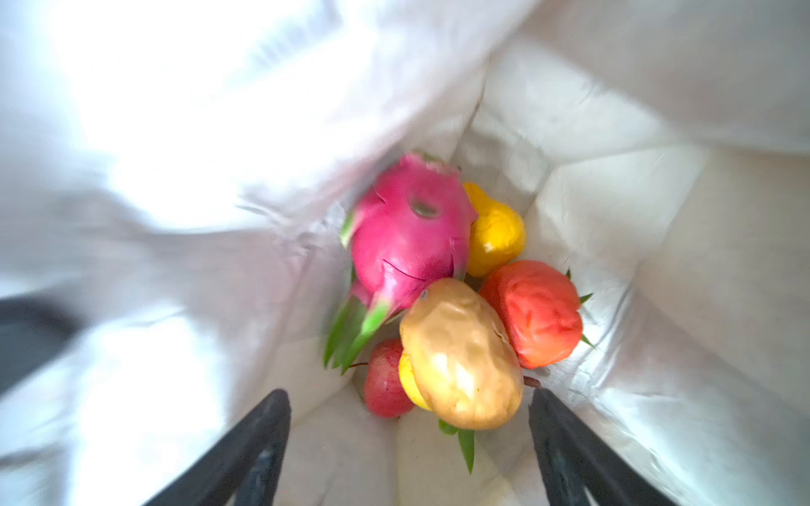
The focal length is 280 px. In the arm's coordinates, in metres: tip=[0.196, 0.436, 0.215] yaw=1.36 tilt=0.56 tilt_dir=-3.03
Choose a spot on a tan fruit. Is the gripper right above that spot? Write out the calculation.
Tan fruit: pixel (460, 354)
Spot straight below the gripper: (427, 349)
Gap right in the picture ≈ 0.017 m
Gap up in the picture ≈ -0.002 m
Picture right, in the arm's axes = (cos(yaw), sin(yaw)) = (cos(1.36), sin(1.36)) = (0.209, 0.978)
Picture up, in the arm's axes = (-sin(yaw), cos(yaw)) = (-0.978, 0.209)
Move = gap right × picture right + gap up × picture up = 0.017 × (0.209, 0.978) + (-0.002) × (-0.978, 0.209) = (0.006, 0.016) m
New position = tip + move = (0.196, 0.436) + (0.006, 0.016) = (0.202, 0.452) m
Length of the move = √(0.006² + 0.016²) = 0.017 m
Lined up (within 0.02 m)? 0.017 < 0.02, so yes
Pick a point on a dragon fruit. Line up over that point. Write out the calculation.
Dragon fruit: pixel (407, 232)
Spot straight below the gripper: (427, 349)
Gap right in the picture ≈ -0.013 m
Gap up in the picture ≈ 0.062 m
Picture right, in the arm's axes = (cos(yaw), sin(yaw)) = (cos(1.36), sin(1.36)) = (0.209, 0.978)
Picture up, in the arm's axes = (-sin(yaw), cos(yaw)) = (-0.978, 0.209)
Move = gap right × picture right + gap up × picture up = -0.013 × (0.209, 0.978) + 0.062 × (-0.978, 0.209) = (-0.063, 0.000) m
New position = tip + move = (0.196, 0.436) + (-0.063, 0.000) = (0.133, 0.436) m
Length of the move = √((-0.063)² + 0.000²) = 0.063 m
Lined up to begin with (within 0.02 m)? 0.063 ≥ 0.02, so no
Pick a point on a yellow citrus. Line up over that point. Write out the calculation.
Yellow citrus: pixel (495, 232)
Spot straight below the gripper: (427, 349)
Gap right in the picture ≈ 0.044 m
Gap up in the picture ≈ 0.067 m
Picture right, in the arm's axes = (cos(yaw), sin(yaw)) = (cos(1.36), sin(1.36)) = (0.209, 0.978)
Picture up, in the arm's axes = (-sin(yaw), cos(yaw)) = (-0.978, 0.209)
Move = gap right × picture right + gap up × picture up = 0.044 × (0.209, 0.978) + 0.067 × (-0.978, 0.209) = (-0.056, 0.057) m
New position = tip + move = (0.196, 0.436) + (-0.056, 0.057) = (0.140, 0.493) m
Length of the move = √((-0.056)² + 0.057²) = 0.080 m
Lined up to begin with (within 0.02 m)? 0.080 ≥ 0.02, so no
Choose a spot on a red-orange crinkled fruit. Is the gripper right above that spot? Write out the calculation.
Red-orange crinkled fruit: pixel (534, 311)
Spot straight below the gripper: (427, 349)
Gap right in the picture ≈ 0.064 m
Gap up in the picture ≈ 0.016 m
Picture right, in the arm's axes = (cos(yaw), sin(yaw)) = (cos(1.36), sin(1.36)) = (0.209, 0.978)
Picture up, in the arm's axes = (-sin(yaw), cos(yaw)) = (-0.978, 0.209)
Move = gap right × picture right + gap up × picture up = 0.064 × (0.209, 0.978) + 0.016 × (-0.978, 0.209) = (-0.002, 0.066) m
New position = tip + move = (0.196, 0.436) + (-0.002, 0.066) = (0.194, 0.502) m
Length of the move = √((-0.002)² + 0.066²) = 0.066 m
Lined up (within 0.02 m)? 0.066 ≥ 0.02, so no
